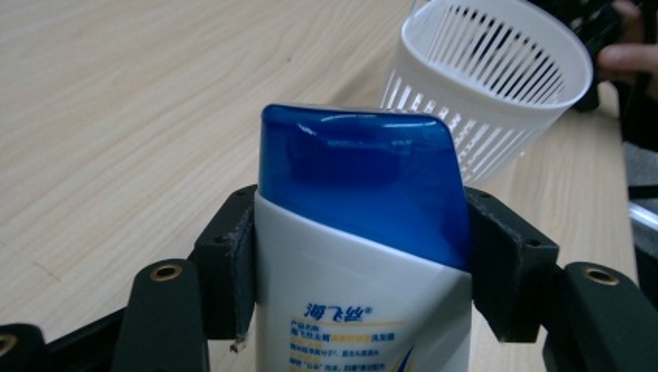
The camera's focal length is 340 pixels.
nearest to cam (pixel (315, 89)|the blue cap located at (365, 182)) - the blue cap located at (365, 182)
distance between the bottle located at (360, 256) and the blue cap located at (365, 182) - 1.5 cm
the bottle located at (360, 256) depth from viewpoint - 6.6 cm
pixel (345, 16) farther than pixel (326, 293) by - 33.5 cm
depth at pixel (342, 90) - 31.5 cm
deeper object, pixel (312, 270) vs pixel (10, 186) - pixel (10, 186)
